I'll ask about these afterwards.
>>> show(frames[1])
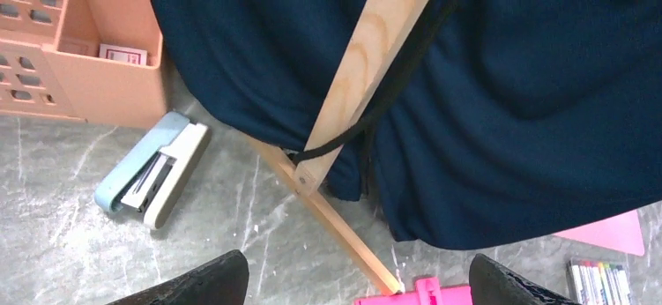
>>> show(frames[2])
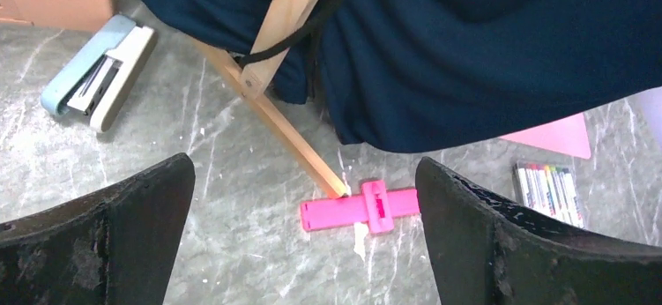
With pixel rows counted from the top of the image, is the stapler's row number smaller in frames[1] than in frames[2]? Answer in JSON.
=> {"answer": "no"}
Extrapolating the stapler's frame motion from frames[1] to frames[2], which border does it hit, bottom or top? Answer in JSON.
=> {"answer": "top"}
